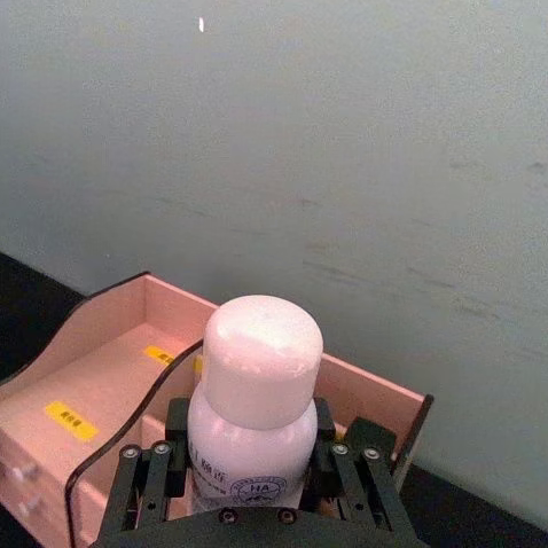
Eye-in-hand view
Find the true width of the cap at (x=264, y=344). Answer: Maybe 32 mm.
